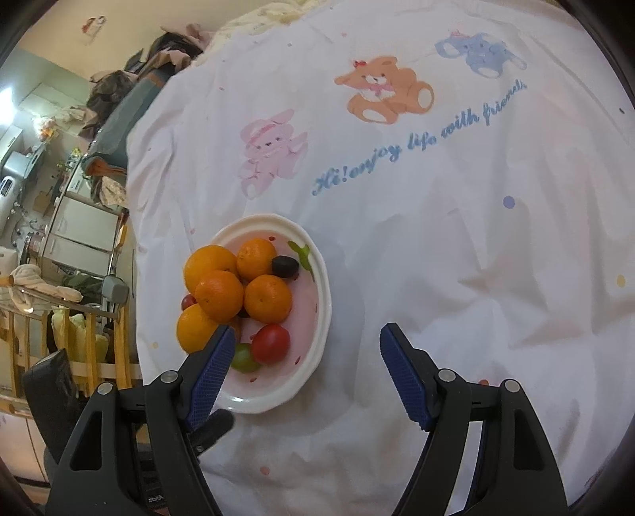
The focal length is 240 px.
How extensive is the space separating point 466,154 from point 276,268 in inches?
7.88

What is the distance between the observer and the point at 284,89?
0.31 metres

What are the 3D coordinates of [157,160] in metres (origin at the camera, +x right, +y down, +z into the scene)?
(-0.327, -0.225, 0.424)

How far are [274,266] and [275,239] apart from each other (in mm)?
34

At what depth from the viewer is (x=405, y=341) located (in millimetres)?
96

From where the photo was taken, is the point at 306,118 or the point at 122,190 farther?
the point at 122,190

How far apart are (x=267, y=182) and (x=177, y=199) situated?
18.8 centimetres

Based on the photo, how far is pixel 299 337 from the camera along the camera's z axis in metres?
0.20

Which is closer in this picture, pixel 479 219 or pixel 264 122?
pixel 479 219

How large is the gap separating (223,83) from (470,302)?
542 mm

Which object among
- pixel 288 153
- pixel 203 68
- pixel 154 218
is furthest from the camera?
pixel 203 68

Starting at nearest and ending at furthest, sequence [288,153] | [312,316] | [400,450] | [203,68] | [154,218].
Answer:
1. [400,450]
2. [312,316]
3. [288,153]
4. [154,218]
5. [203,68]

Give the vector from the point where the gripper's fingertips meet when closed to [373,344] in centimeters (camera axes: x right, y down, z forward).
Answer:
(4.6, 2.2, 3.7)

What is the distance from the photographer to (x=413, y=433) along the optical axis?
125 mm

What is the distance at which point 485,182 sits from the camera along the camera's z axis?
150 millimetres

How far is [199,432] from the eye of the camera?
0.12 m

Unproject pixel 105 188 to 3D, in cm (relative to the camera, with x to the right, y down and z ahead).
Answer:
(-72.7, -27.1, 62.3)

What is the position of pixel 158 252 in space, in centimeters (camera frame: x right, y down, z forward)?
(-23.2, -1.9, 33.0)

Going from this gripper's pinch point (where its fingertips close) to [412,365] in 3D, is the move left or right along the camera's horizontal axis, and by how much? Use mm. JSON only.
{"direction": "right", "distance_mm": 38}

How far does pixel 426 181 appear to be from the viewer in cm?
17.8

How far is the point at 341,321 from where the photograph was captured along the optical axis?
189 mm

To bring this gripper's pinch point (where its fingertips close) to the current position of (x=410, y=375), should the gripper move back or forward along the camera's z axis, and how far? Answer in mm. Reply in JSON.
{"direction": "back", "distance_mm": 51}

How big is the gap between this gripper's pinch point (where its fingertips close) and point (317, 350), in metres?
0.05

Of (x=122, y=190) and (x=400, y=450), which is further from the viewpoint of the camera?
(x=122, y=190)

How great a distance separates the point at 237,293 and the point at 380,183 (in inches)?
6.10

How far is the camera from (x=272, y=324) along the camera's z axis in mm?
207

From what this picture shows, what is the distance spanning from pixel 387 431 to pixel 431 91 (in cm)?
31.8
